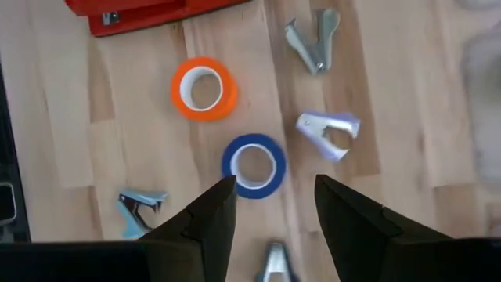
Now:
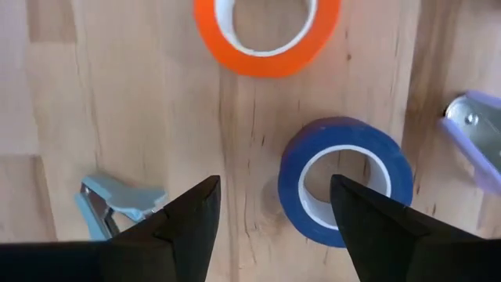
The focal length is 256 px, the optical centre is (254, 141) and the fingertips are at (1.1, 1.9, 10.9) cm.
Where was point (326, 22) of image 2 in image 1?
[228, 91]
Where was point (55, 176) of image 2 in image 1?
[102, 196]
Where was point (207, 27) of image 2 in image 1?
[177, 101]
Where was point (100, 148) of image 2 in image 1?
[128, 174]
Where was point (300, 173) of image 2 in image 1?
[230, 162]
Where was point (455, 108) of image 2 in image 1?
[300, 119]
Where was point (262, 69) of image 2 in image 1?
[205, 117]
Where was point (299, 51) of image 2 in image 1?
[219, 105]
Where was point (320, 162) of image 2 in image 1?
[240, 155]
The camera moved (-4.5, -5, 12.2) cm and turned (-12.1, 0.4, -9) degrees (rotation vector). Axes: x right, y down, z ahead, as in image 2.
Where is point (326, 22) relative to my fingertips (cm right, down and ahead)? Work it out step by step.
Same point in image 1: (228, 91)
Lens distortion: small
With the camera's turn undone = (228, 91) rotated by (12.1, -0.4, 9) degrees = (237, 28)
Disparity in x = 237 − 326 = -89 px
Pixels from centre = 237 − 254 = -17 px
Depth = (focal length × move right − pixels from centre × move ahead) ÷ disparity = (256 × (-4.5) − (-17) × 12.2) ÷ (-89) = (-1152 − (-207.4)) ÷ (-89) = -944.6 ÷ (-89) = 10.6 cm
Right of the camera = (x − centre x) × depth ÷ focal length = (326 − 254) × 10.6 ÷ 256 = 3.0 cm
Down from the camera = (y − centre y) × depth ÷ focal length = (22 − 141) × 10.6 ÷ 256 = -4.9 cm
Offset = (right, down, depth) − fingertips = (3.0, -4.9, 10.6) − (1.1, 1.9, 10.9) = (1.9, -6.8, -0.3) cm
Is that point where the fingertips would close? no
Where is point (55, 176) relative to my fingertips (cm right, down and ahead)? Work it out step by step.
Same point in image 1: (102, 196)
Lens distortion: small
With the camera's turn undone = (102, 196) rotated by (12.1, -0.4, 9) degrees = (99, 117)
Disparity in y = 117 − 176 = -59 px
Pixels from centre = 117 − 141 = -24 px
Depth = (focal length × move down − pixels from centre × move ahead) ÷ disparity = (256 × (-5) − (-24) × 12.2) ÷ (-59) = (-1280 − (-292.8)) ÷ (-59) = -987.2 ÷ (-59) = 16.7 cm
Right of the camera ≈ -13.3 cm
Down from the camera ≈ 2.3 cm
Offset = (right, down, depth) − fingertips = (-13.3, 2.3, 16.7) − (1.1, 1.9, 10.9) = (-14.4, 0.4, 5.8) cm
Is that point where the fingertips would close? no
